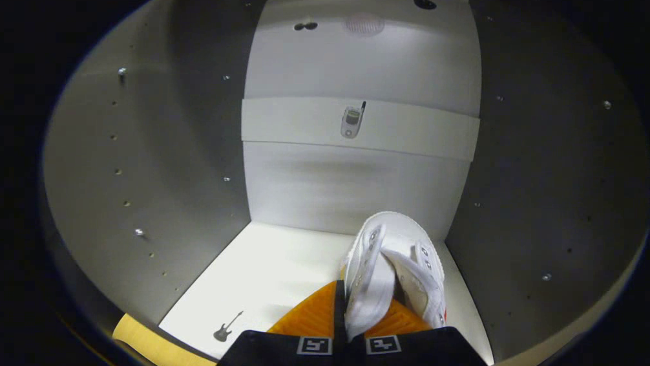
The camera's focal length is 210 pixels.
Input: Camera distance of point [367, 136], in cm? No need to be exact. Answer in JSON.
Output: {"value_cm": 26}
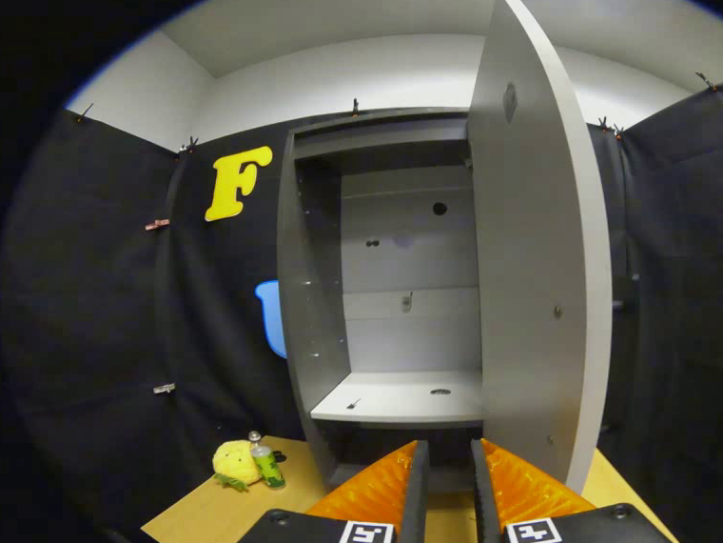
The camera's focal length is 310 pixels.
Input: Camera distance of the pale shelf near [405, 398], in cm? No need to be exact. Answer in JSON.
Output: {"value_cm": 54}
